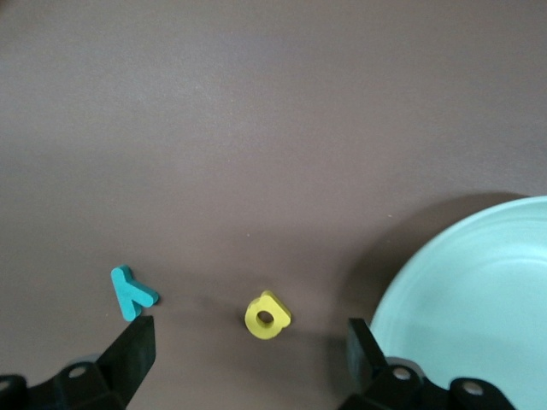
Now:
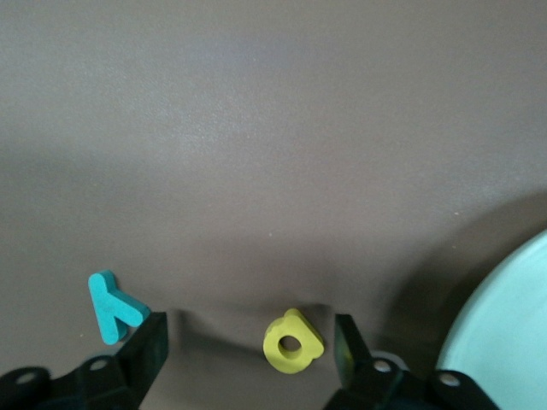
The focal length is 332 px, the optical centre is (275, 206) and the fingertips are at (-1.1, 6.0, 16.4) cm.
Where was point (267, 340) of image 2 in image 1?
[247, 314]
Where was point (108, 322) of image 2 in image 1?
[127, 304]
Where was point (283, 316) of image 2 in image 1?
[260, 296]
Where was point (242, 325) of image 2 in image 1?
[229, 303]
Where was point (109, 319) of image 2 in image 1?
[128, 301]
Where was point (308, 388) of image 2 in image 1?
[280, 350]
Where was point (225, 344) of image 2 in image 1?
[216, 317]
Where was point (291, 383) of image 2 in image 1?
[266, 347]
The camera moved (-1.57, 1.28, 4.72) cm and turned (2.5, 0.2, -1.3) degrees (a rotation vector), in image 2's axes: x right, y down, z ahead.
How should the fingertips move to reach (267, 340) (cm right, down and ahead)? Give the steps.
Same point in image 1: (247, 314)
Lens distortion: small
Corrected for the turn = (247, 314) rotated by (-2.5, -0.2, 1.3) degrees = (243, 330)
Shift in x = 243 - 267 = -24 px
Pixels from centre = 243 - 275 = -32 px
Depth = (focal length × move right - pixels from centre × move ahead) / shift = (332 × (-1.57) - (-32) × 4.72) / (-24) = (-521.24 - (-151.04)) / (-24) = -370.2 / (-24) = 15.4 cm
Right of the camera = (x - centre x) × depth / focal length = (267 - 275) × 15.4 / 332 = -0.4 cm
Down from the camera = (y - centre y) × depth / focal length = (340 - 206) × 15.4 / 332 = 6.2 cm
Offset = (right, down, depth) - fingertips = (-0.4, 6.2, 15.4) - (-1.1, 6.0, 16.4) = (0.7, 0.2, -1.0) cm
Between the fingers? yes
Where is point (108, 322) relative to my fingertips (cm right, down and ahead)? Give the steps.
Same point in image 1: (127, 304)
Lens distortion: small
Corrected for the turn = (127, 304) rotated by (-2.5, -0.2, 1.3) degrees = (121, 317)
Shift in x = 121 - 108 = 13 px
Pixels from centre = 121 - 275 = -154 px
Depth = (focal length × move right - pixels from centre × move ahead) / shift = (332 × (-1.57) - (-154) × 4.72) / 13 = (-521.24 - (-726.88)) / 13 = 205.64 / 13 = 15.8 cm
Right of the camera ≈ -8.1 cm
Down from the camera ≈ 5.6 cm
Offset = (right, down, depth) - fingertips = (-8.1, 5.6, 15.8) - (-1.1, 6.0, 16.4) = (-7.0, -0.4, -0.6) cm
Between the fingers? no
